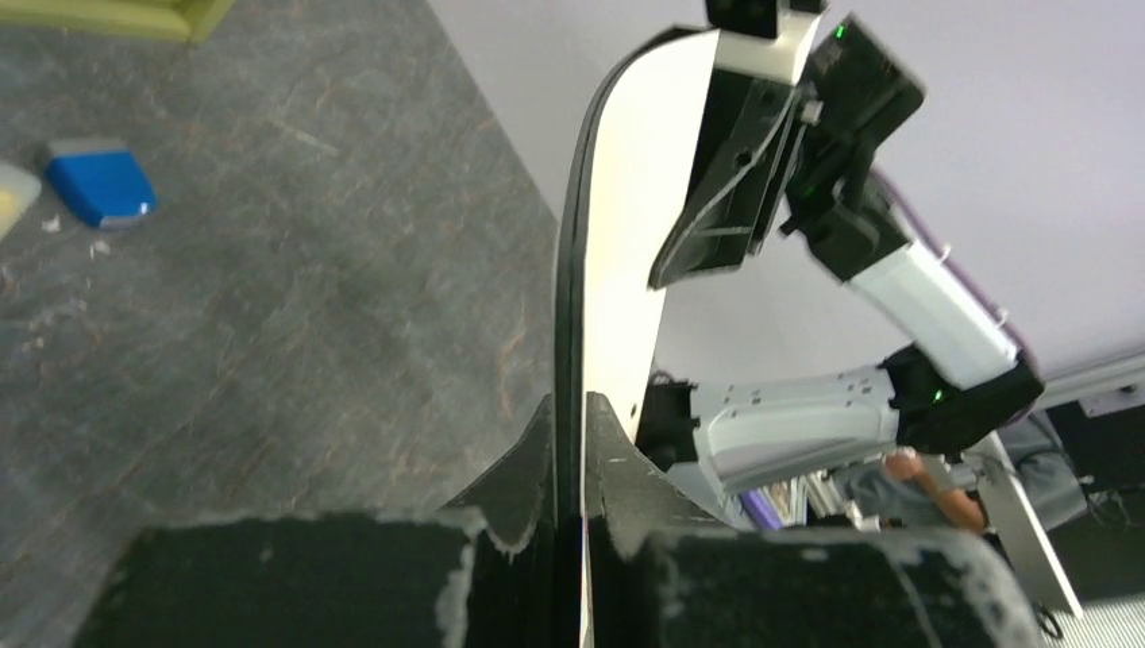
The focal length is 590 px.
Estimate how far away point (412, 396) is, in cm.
51.5
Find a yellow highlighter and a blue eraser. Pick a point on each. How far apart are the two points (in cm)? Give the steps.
Yellow highlighter: pixel (18, 181), depth: about 32.4 cm
Blue eraser: pixel (93, 172), depth: about 35.1 cm
Gap across the image: about 2.3 cm
Depth gap = 35.1 - 32.4 = 2.7 cm
Total distance = sqrt(gap across the image^2 + depth gap^2) = sqrt(2.3^2 + 2.7^2) = 3.5 cm
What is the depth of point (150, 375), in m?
0.35
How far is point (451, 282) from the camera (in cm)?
62.2
